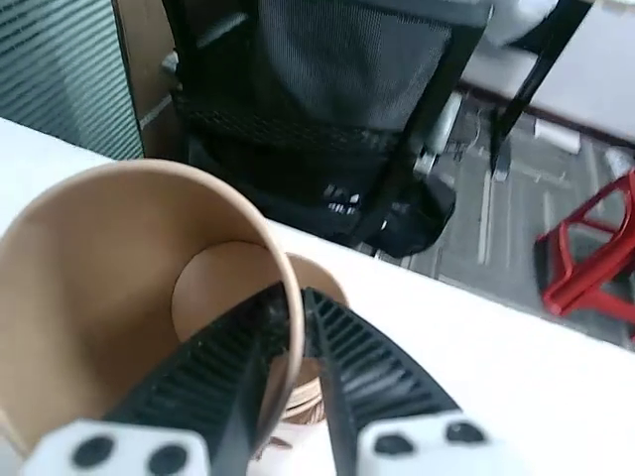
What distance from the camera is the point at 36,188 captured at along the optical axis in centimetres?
48.0

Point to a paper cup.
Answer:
[110,279]

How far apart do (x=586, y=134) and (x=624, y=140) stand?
16.5cm

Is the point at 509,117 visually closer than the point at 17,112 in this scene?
No

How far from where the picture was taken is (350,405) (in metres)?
0.090

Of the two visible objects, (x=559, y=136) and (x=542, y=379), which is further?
(x=559, y=136)

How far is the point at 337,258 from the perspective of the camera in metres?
0.467

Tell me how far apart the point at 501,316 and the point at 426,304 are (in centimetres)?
7.6

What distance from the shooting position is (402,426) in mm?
80

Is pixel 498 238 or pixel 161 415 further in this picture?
pixel 498 238

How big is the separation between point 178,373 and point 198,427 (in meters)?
0.016

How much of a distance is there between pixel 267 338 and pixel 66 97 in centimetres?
94.6

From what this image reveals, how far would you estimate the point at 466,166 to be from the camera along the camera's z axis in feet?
6.311

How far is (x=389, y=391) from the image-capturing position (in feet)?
0.304

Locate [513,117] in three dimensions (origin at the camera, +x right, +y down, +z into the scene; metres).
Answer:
(0.867, -0.492, 1.947)

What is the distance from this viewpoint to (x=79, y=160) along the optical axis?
1.688ft

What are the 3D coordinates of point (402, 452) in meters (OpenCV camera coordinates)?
(0.015, 0.037, 0.076)

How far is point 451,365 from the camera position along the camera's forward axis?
1.345 feet
